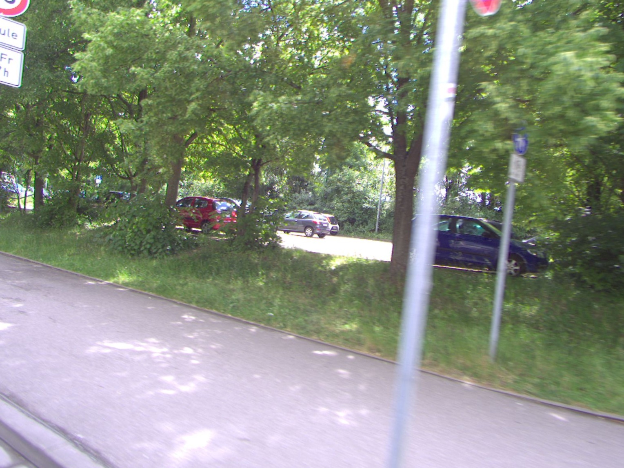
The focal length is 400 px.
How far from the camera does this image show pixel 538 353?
17.7 feet

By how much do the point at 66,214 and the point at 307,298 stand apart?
1219 centimetres

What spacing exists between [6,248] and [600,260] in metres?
14.1

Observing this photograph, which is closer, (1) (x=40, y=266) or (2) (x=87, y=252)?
(1) (x=40, y=266)

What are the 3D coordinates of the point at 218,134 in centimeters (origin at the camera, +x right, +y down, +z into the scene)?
(-212, -218, 921)

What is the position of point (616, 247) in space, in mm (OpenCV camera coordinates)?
(5687, 251, 7567)

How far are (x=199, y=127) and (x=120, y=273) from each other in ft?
11.6

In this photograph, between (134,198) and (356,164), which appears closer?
(134,198)

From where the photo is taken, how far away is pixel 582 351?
592 centimetres

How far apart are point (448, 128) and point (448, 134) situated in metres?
0.09

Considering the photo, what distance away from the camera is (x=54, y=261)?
30.8ft

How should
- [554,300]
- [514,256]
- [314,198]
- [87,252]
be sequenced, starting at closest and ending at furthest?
[554,300], [514,256], [87,252], [314,198]

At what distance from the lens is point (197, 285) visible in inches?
326

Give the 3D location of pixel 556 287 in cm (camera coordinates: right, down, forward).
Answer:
(511, 108, 844)

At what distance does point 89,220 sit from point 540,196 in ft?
54.7

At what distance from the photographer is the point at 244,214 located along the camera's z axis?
39.5 ft

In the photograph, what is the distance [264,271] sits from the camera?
987cm

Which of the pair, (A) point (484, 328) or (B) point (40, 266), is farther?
(B) point (40, 266)

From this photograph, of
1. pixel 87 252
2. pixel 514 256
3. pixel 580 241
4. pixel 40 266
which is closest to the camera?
pixel 580 241

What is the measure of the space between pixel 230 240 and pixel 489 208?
21.9 m

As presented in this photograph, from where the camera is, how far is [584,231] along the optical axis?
7.36 meters

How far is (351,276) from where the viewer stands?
912cm

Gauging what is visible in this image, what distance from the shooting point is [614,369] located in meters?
5.05
